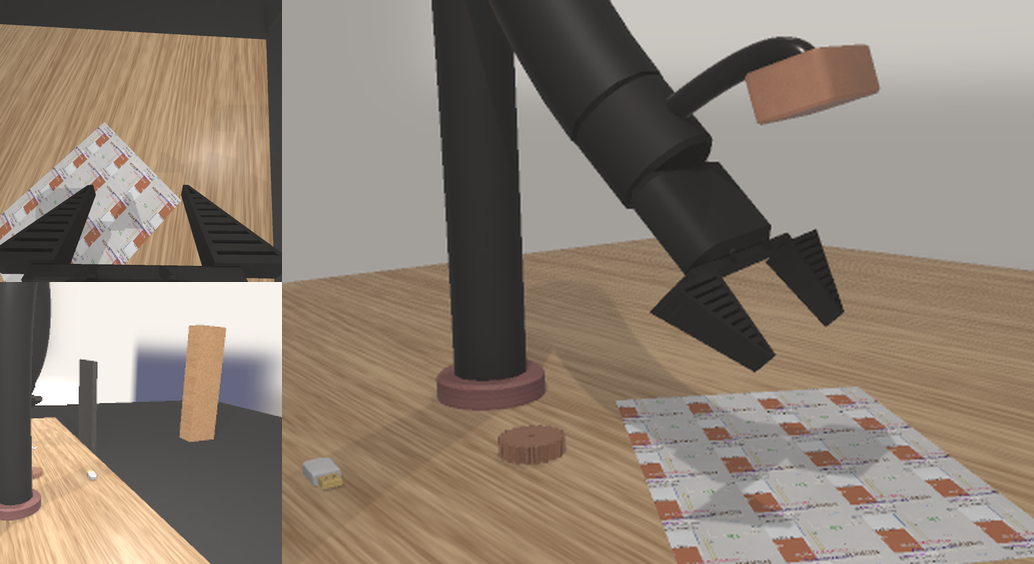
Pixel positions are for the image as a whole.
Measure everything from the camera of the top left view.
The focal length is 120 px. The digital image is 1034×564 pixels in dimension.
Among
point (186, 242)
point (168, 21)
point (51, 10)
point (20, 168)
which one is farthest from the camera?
point (51, 10)

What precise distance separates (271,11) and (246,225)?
6.224 feet

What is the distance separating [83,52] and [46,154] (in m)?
0.276

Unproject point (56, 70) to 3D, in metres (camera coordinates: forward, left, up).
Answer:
(0.309, 0.219, 0.183)

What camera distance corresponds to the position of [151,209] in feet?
0.663

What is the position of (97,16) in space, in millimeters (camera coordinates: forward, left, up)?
(1410, 508, 1465)

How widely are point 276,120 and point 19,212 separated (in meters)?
1.433

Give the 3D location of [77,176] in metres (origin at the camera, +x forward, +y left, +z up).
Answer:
(0.229, 0.122, -0.069)

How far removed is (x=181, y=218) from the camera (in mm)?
195

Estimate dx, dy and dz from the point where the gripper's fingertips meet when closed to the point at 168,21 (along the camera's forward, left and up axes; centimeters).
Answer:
(117.3, -30.1, 132.1)

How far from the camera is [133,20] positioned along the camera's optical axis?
133.4 centimetres

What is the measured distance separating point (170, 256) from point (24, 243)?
201 mm

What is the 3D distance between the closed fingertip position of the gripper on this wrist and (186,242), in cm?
15.9

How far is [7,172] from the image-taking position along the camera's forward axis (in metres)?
0.246

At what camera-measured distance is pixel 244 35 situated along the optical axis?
112.9 cm

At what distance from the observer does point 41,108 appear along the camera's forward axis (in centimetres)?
28.1

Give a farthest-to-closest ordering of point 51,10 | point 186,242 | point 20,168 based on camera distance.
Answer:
1. point 51,10
2. point 20,168
3. point 186,242

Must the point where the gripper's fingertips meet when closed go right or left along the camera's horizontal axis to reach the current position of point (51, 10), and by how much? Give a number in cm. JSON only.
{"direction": "left", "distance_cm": 114.5}

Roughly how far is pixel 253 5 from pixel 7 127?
2.205 m

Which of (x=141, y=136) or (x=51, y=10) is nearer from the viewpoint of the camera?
(x=141, y=136)

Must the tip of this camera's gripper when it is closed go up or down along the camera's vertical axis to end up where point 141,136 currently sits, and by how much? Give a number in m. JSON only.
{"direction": "up", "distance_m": 0.051}

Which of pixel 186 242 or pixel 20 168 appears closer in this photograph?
pixel 186 242

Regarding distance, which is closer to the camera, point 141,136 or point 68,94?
point 141,136

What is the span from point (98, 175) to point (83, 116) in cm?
13.5

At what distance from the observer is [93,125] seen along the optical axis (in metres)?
0.256

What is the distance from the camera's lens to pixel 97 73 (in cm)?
29.3

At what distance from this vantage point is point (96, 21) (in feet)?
4.570
